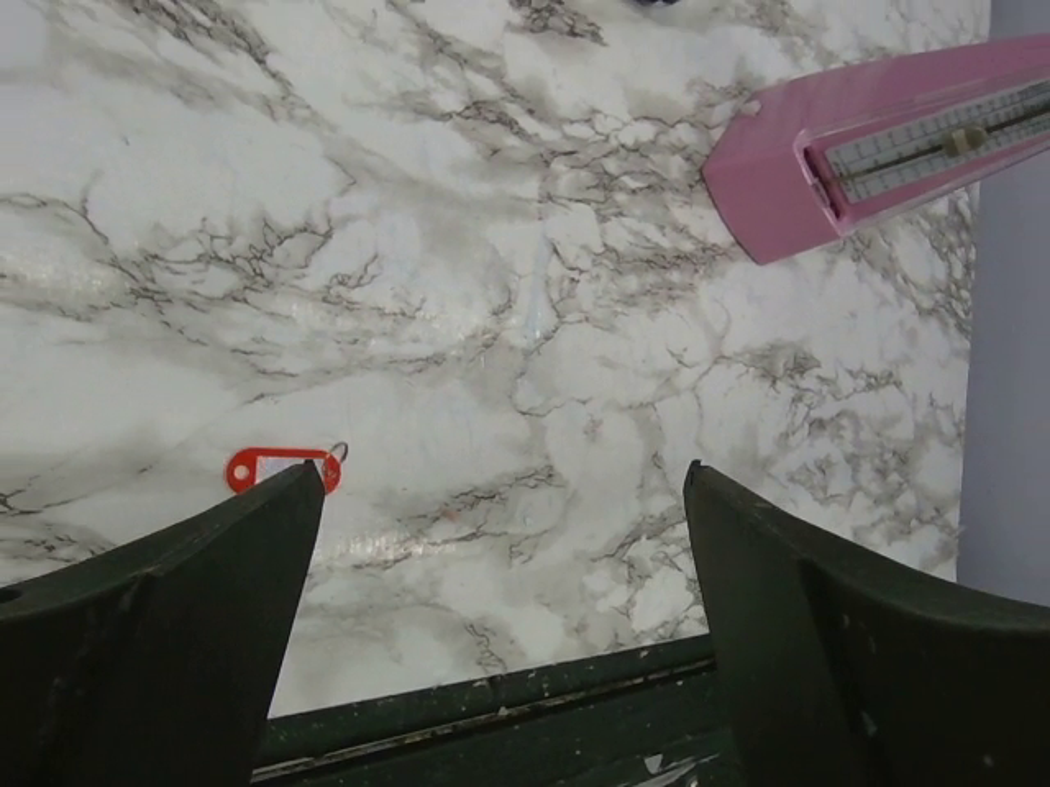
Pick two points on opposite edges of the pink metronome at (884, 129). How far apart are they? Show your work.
Physical size ≈ 9.5 cm
Edges: (863, 65), (910, 206)
Size in the image = √((910 − 863)² + (206 − 65)²) = 149 px
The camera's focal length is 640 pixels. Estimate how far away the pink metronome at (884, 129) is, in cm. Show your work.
Depth = focal length × physical size / size in the image = 640 × 9.5 / 149 = 40.8 cm
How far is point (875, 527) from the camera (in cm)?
59.4
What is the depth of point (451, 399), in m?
0.336
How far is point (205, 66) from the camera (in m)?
0.265
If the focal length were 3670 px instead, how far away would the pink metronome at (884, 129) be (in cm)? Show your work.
Depth = focal length × physical size / size in the image = 3670 × 9.5 / 149 = 234.0 cm
